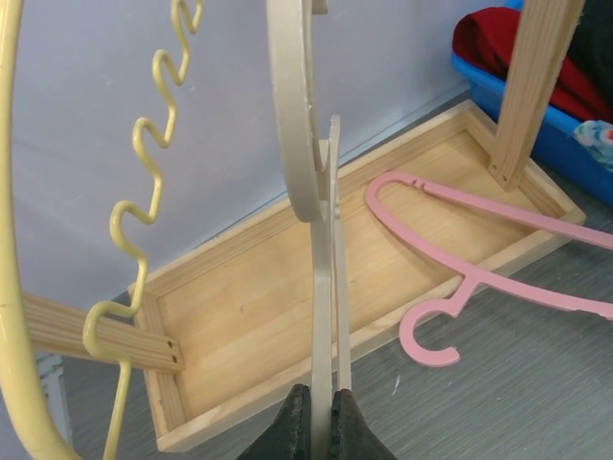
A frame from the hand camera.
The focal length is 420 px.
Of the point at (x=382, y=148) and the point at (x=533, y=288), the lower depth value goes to the point at (x=533, y=288).
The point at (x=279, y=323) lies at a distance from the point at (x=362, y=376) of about 102 millimeters.
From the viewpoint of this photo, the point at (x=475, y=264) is 399 millimeters away.
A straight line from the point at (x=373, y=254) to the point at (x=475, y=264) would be 105 millimeters long.
